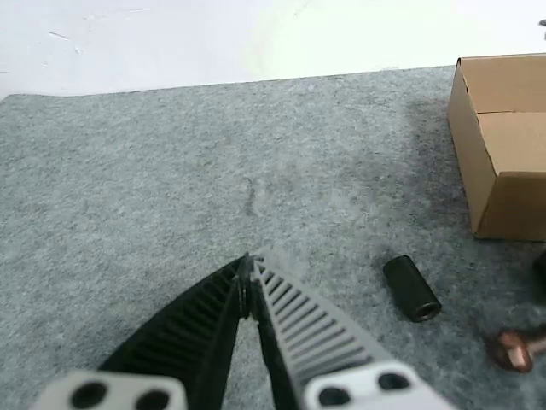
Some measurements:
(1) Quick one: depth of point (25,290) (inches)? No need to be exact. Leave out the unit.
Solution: 10
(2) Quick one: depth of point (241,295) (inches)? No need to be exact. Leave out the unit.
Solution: 5
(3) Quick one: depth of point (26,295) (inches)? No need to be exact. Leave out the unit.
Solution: 10
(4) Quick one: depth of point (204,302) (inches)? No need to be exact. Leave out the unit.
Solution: 4
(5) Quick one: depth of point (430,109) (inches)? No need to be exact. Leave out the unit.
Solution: 14
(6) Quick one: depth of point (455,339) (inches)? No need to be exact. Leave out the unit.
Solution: 8
